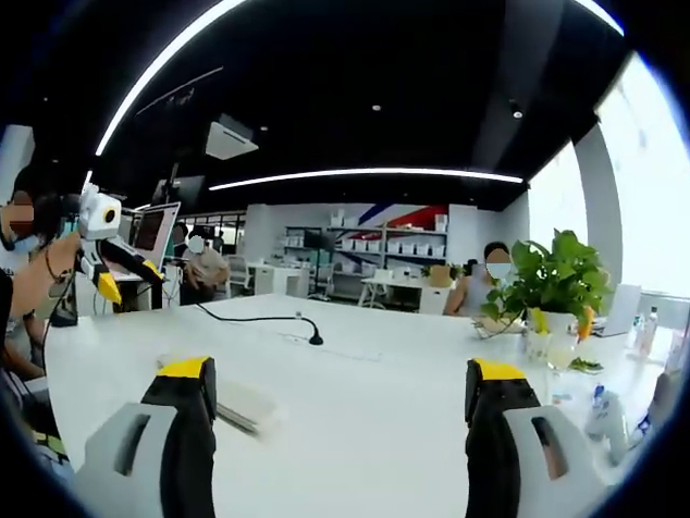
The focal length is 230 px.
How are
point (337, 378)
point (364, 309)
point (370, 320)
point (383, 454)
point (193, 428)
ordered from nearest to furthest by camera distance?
point (193, 428) → point (383, 454) → point (337, 378) → point (370, 320) → point (364, 309)

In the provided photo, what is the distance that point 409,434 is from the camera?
0.226 meters

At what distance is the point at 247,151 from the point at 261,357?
346.9 centimetres

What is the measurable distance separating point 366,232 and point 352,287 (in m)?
1.289

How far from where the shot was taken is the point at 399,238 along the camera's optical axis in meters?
4.902

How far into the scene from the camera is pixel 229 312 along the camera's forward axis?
2.410ft

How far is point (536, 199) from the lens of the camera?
2680 mm

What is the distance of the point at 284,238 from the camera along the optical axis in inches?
218.40

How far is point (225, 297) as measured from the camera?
94.51 inches

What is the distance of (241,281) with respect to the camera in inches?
134.55

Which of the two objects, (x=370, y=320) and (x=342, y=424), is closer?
(x=342, y=424)

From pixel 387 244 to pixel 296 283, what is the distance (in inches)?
85.88

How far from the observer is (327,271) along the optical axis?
480.0cm

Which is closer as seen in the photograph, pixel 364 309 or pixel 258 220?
pixel 364 309

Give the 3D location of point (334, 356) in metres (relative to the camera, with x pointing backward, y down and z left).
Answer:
(-0.496, 0.225, 0.024)

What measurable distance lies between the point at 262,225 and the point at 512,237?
5.733m

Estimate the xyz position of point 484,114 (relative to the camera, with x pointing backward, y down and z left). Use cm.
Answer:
(-187.0, -164.6, -160.3)

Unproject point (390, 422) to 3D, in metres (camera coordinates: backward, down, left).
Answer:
(-0.256, 0.229, -0.064)

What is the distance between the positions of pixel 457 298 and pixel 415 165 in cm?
284.7

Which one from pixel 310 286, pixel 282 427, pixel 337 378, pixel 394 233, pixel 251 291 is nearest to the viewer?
pixel 282 427

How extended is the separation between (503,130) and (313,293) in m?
4.242

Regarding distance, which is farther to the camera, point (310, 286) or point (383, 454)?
point (310, 286)

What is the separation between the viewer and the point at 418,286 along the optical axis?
8.952 ft
